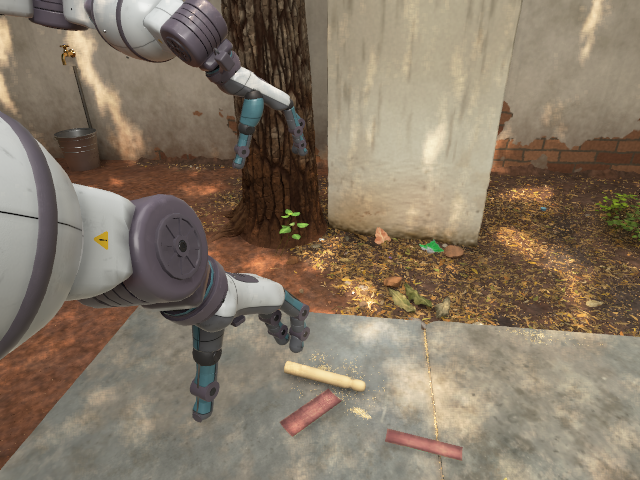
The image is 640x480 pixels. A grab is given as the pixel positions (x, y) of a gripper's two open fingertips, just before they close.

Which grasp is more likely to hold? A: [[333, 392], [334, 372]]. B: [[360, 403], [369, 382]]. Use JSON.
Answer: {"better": "A", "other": "off_balance"}

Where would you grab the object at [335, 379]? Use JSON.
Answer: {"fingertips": [[317, 364], [326, 396]]}

